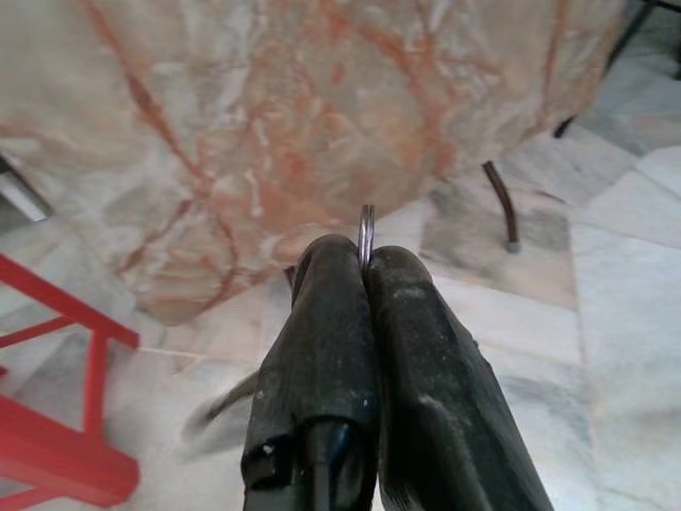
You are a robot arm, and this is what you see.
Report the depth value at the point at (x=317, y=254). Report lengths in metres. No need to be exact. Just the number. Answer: 0.09
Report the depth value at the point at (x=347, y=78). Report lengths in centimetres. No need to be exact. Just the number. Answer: 53
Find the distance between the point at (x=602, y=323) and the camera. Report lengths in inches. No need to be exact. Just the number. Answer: 32
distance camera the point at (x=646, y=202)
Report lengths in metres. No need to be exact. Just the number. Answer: 0.94
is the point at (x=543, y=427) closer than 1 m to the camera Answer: Yes.
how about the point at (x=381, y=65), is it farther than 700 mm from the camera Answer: No.
